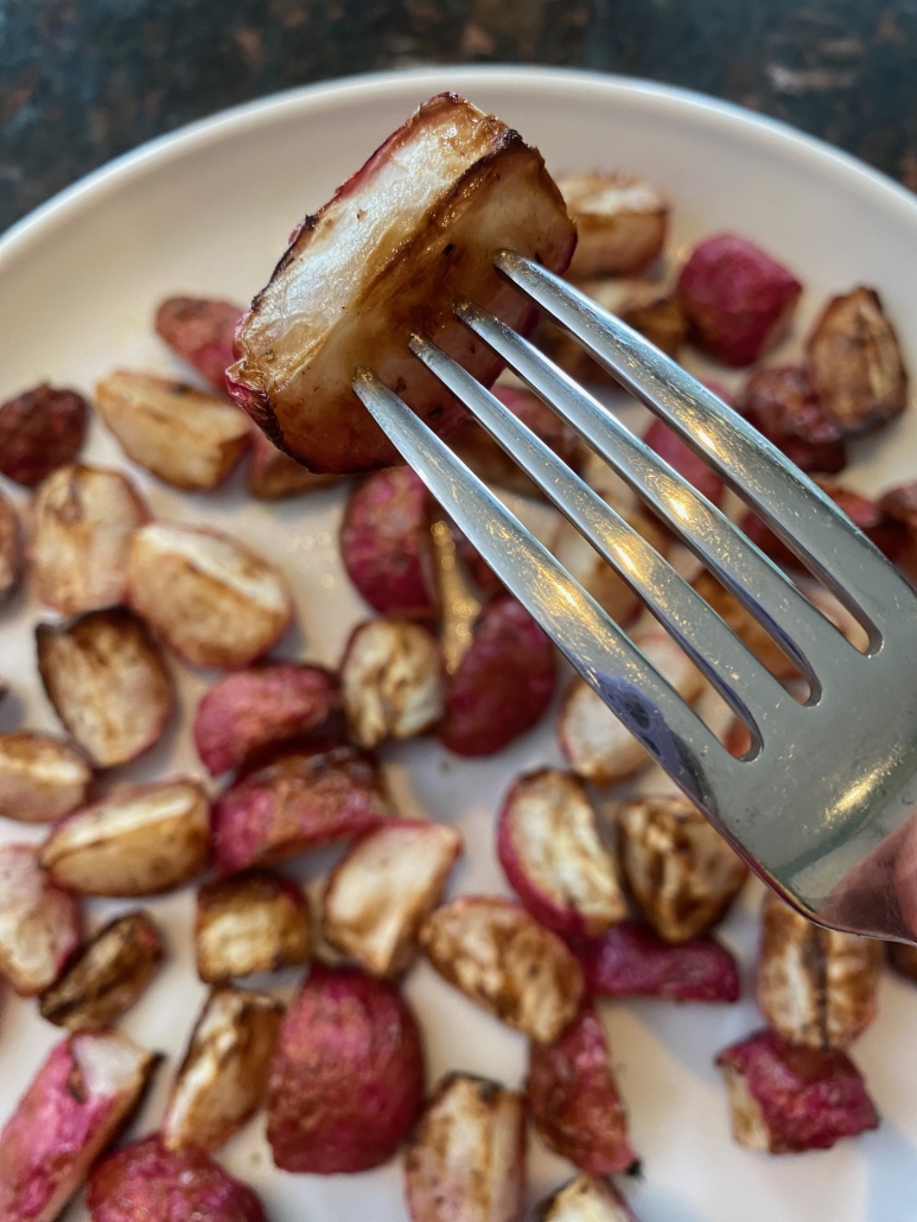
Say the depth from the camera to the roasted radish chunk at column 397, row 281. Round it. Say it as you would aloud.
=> ten centimetres
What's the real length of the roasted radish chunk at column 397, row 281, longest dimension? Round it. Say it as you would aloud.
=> three centimetres
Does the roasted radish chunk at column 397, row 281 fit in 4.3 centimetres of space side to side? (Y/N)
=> Y
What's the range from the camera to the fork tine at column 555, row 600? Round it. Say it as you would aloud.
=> nine centimetres
